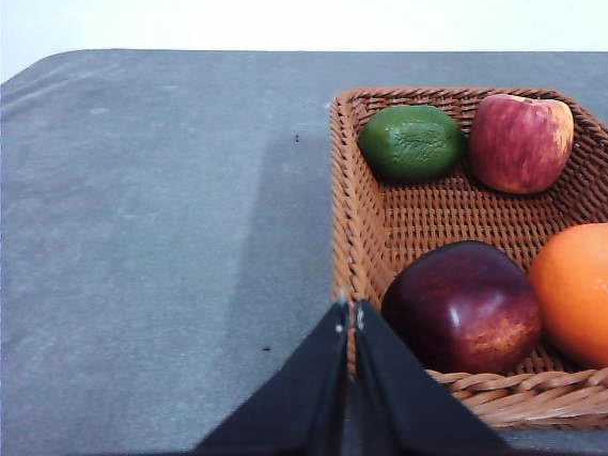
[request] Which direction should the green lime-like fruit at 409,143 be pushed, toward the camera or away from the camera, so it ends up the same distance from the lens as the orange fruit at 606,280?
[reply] toward the camera
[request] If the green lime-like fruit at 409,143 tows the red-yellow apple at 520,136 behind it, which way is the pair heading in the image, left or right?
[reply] left
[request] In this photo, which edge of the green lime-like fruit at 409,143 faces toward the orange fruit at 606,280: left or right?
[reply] right
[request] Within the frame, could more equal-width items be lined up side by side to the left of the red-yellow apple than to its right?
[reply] yes
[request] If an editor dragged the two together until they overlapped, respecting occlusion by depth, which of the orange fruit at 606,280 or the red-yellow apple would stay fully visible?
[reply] the orange fruit
